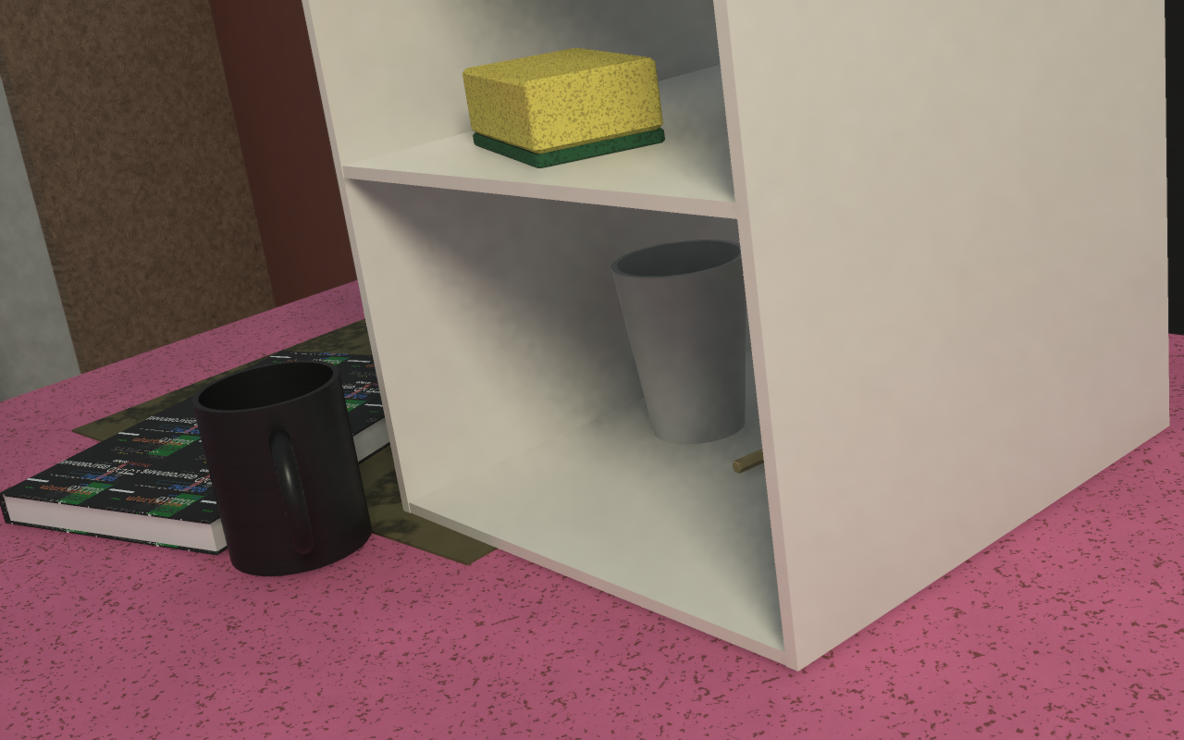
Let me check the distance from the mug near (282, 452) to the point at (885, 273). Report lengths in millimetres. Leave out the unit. 278
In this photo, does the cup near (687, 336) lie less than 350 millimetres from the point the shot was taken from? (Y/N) N
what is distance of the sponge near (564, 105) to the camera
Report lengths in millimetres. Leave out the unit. 593
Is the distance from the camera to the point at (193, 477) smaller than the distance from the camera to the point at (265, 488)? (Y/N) N
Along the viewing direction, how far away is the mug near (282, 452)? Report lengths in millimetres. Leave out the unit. 639
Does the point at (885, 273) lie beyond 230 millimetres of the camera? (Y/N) Y
